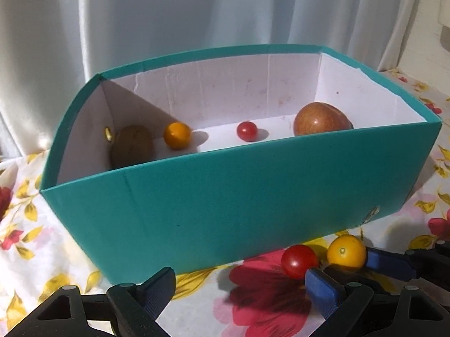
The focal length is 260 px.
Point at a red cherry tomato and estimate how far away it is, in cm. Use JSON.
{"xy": [300, 257], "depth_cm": 18.1}
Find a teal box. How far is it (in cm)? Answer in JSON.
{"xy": [223, 200], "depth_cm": 14.8}
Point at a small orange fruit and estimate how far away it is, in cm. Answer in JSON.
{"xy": [346, 252], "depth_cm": 17.7}
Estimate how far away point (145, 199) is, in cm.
13.2
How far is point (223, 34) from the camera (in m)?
0.356
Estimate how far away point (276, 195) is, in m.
0.157
